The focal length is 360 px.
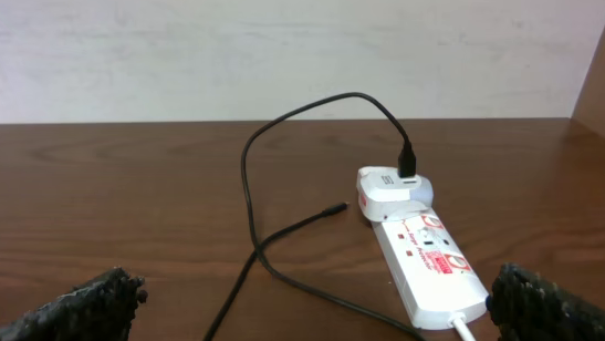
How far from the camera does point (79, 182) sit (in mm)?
446

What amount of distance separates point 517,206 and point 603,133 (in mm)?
326

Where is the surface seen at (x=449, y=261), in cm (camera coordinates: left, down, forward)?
(-12.3, 7.6, 29.7)

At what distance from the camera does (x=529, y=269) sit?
0.324 m

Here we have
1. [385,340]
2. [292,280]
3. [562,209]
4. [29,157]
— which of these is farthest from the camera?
[29,157]

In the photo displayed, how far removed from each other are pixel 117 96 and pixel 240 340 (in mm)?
463

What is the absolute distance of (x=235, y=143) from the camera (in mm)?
540

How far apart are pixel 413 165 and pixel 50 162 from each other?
474 millimetres

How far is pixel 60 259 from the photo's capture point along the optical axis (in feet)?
1.101

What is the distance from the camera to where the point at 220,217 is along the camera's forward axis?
1.275 feet

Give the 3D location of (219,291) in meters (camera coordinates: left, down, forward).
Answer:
(0.070, 0.103, 0.304)

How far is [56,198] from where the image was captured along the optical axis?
41.6 centimetres

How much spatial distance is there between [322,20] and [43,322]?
54.2 cm

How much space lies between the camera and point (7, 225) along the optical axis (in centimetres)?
37.6

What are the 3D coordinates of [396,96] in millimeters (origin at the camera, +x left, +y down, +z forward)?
(-160, -125, 610)

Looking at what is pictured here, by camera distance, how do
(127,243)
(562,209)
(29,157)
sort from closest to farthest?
1. (127,243)
2. (562,209)
3. (29,157)

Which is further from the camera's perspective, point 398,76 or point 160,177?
point 398,76

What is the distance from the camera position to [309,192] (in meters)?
0.430

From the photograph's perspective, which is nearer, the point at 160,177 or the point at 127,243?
the point at 127,243

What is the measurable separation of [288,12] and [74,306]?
20.69 inches

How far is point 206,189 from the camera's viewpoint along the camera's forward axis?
0.432 m

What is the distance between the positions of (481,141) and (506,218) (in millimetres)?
198

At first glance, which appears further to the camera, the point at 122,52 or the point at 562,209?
the point at 122,52
